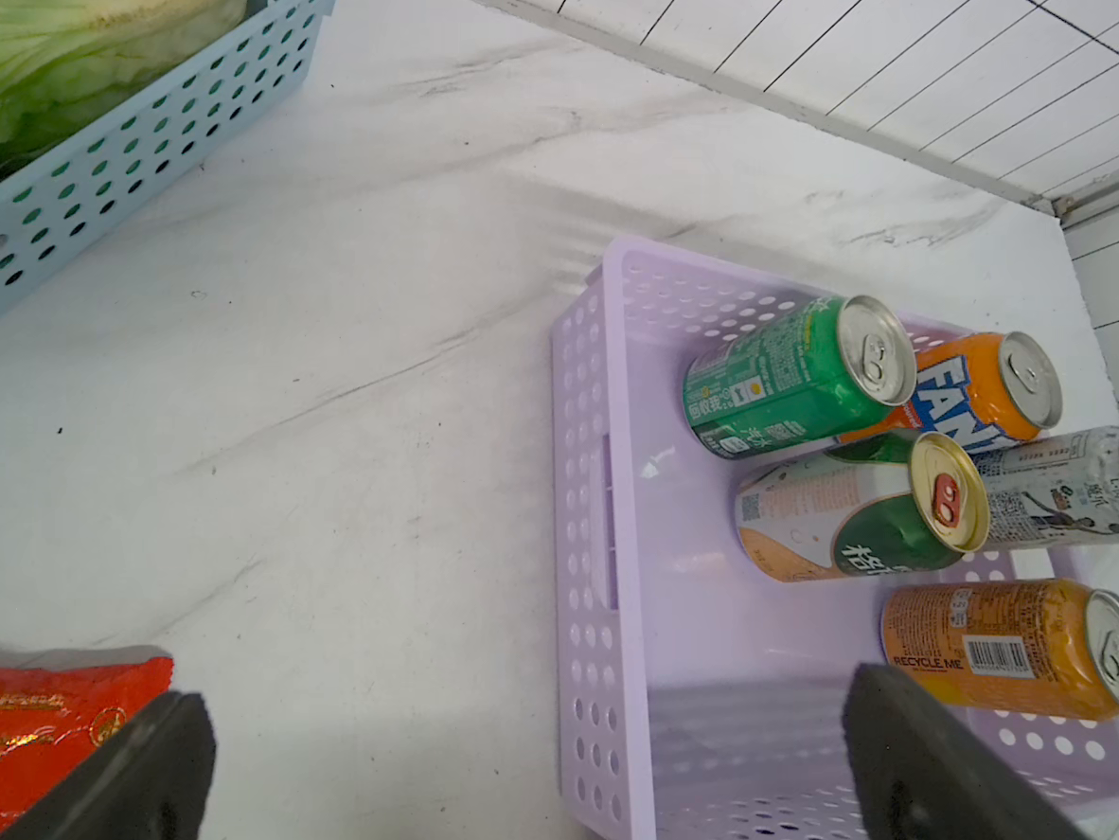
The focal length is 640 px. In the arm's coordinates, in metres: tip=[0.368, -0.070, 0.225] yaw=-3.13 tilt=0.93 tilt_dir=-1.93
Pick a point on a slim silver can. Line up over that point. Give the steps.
Slim silver can: at (1076, 489)
Going straight down, the gripper lands at: (280, 651)
Gap right in the image ≈ 0.370 m
Gap up in the image ≈ 0.069 m
Image right, in the arm's axes = (cos(yaw), sin(yaw)) = (cos(-3.13), sin(-3.13)) = (-1.000, -0.012)
Image up, in the arm's axes = (-sin(yaw), cos(yaw)) = (0.012, -1.000)
Move = gap right × image right + gap up × image up = 0.370 × (-1.000, -0.012) + 0.069 × (0.012, -1.000) = (-0.369, -0.073) m
New position = tip + move = (0.368, -0.070) + (-0.369, -0.073) = (-0.001, -0.143) m
Length of the move = √((-0.369)² + (-0.073)²) = 0.376 m
Lined up to begin with (within 0.02 m)? 0.376 ≥ 0.02, so no
